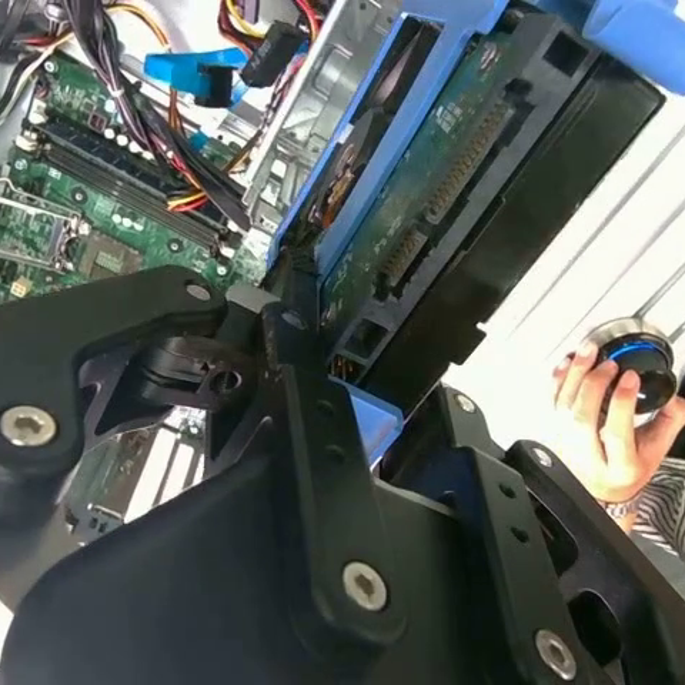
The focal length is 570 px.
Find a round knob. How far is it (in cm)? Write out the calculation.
Position in the image: (632, 343)
Edge pixels: (611, 323), (669, 399)
Size in the image = √((669 - 611)² + (399 - 323)²) = 96 px
Physical size ≈ 7.2 cm
Depth = focal length · physical size / size in the image = 570 · 7.2 / 96 = 42.8 cm
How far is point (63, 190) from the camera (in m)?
0.41
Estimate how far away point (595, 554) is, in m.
0.10
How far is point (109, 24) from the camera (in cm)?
29.5
